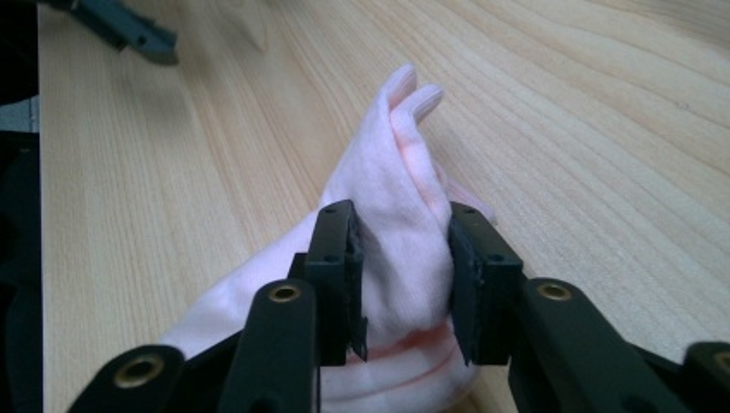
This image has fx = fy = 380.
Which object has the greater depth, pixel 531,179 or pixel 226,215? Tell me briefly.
Probably pixel 226,215.

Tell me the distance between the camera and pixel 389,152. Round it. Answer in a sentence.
It's 10 cm away.

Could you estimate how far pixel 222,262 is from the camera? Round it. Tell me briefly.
Maybe 14 cm.

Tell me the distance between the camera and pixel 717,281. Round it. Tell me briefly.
Close to 10 cm.

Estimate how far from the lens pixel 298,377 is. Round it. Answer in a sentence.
It's 5 cm away.

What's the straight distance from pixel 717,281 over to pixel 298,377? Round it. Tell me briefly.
Approximately 11 cm.

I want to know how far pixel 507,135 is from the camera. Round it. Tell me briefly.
Roughly 13 cm from the viewpoint.

